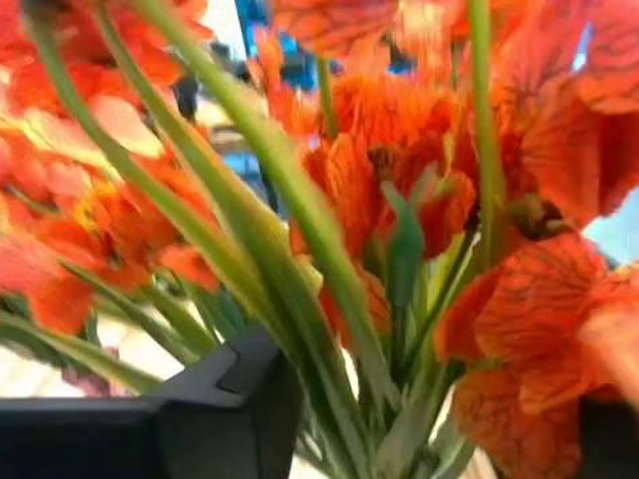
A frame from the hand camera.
Query: What is the depth value of point <429, 119>?
1) 81.5 cm 2) 38.5 cm 3) 18.2 cm 4) 8.6 cm
Result: 4) 8.6 cm
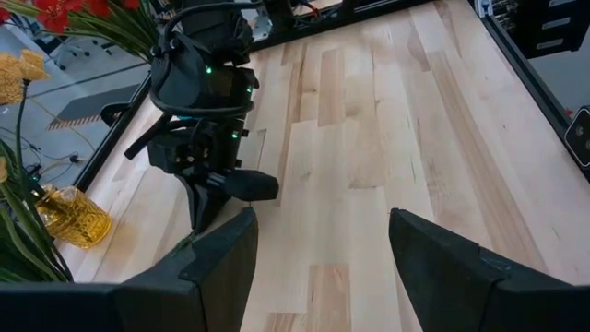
Query: What is the depth value of point <375, 100>?
1) 45.5 cm 2) 32.4 cm
Result: 1) 45.5 cm
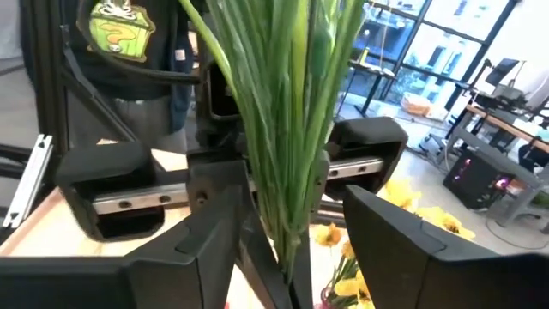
Query: What is the depth value of point <431, 120>?
1) 226.9 cm 2) 471.0 cm
Result: 2) 471.0 cm
